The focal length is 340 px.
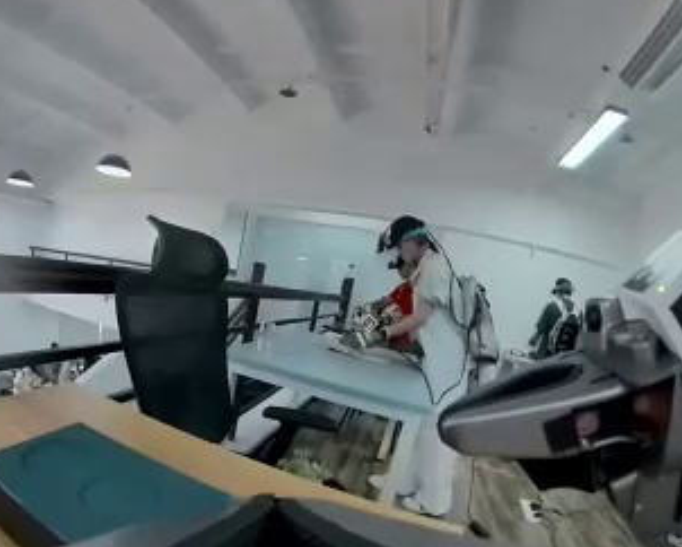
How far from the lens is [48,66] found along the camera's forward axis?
321.1 cm

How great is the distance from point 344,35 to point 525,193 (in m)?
2.882

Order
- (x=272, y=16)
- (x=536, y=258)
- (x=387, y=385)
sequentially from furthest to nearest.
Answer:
(x=536, y=258) → (x=272, y=16) → (x=387, y=385)

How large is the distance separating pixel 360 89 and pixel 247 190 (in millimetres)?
2061

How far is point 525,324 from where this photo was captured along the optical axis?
4234 mm

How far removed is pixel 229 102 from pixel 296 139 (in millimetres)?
1268

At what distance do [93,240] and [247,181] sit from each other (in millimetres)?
3025

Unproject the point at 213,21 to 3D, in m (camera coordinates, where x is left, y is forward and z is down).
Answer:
(1.250, 3.267, -2.868)

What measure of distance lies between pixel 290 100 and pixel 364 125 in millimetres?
1113

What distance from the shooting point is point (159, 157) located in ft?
16.637

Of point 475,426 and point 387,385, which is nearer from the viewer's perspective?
point 475,426

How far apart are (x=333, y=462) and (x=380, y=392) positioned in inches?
46.88

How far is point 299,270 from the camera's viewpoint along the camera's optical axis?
497.3 cm

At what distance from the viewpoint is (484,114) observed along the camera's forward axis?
4.107 meters

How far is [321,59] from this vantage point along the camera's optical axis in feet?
11.602

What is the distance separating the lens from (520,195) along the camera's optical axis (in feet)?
14.466

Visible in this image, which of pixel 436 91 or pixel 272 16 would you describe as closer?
pixel 272 16

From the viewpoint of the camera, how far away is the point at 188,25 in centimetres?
322.5

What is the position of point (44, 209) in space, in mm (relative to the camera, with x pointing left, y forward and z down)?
(5733, 5183, -1524)

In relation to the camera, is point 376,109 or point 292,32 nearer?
point 292,32

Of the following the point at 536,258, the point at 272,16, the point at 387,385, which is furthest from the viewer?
the point at 536,258

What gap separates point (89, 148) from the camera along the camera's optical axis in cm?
512.2

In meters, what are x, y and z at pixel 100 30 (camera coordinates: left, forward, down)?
(2.628, 3.064, -3.063)
